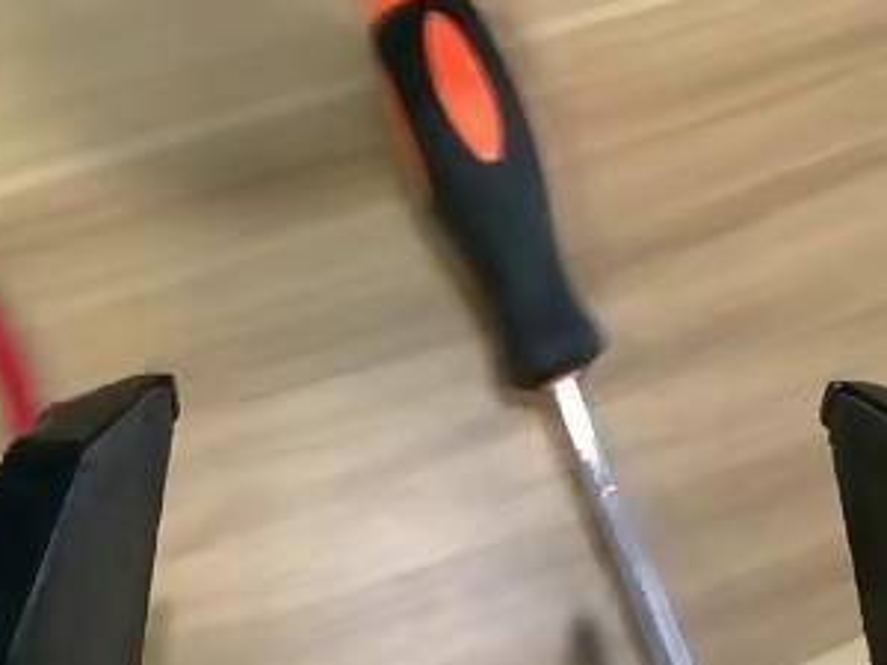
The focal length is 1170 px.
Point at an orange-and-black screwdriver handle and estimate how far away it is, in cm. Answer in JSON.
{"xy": [465, 116], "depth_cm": 21.8}
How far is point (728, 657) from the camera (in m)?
0.203
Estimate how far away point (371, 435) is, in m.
0.212
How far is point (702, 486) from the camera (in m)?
0.214
